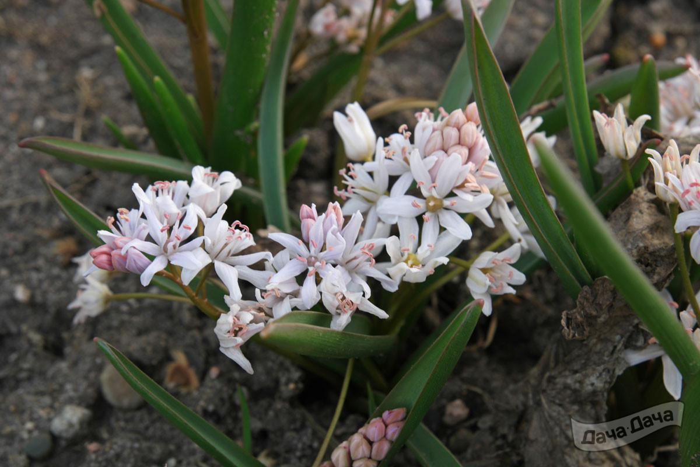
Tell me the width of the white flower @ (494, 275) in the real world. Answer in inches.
0.8 in.

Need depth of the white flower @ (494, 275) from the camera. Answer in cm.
24.3 cm.

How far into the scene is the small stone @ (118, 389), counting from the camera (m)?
0.295 m.

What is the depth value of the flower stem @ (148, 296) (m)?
0.254 m.

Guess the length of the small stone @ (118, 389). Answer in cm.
1.7 cm.

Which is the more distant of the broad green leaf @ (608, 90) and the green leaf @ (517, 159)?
The broad green leaf.

